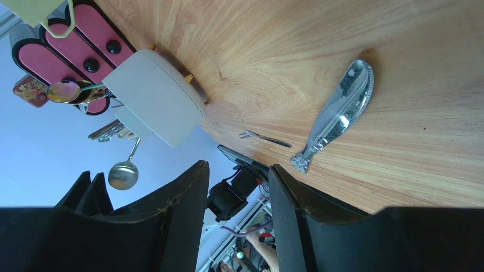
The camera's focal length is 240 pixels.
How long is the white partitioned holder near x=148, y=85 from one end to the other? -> 5.3 inches.
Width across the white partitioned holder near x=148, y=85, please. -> 3.3 inches.
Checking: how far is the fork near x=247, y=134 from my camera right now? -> 14.8 inches.
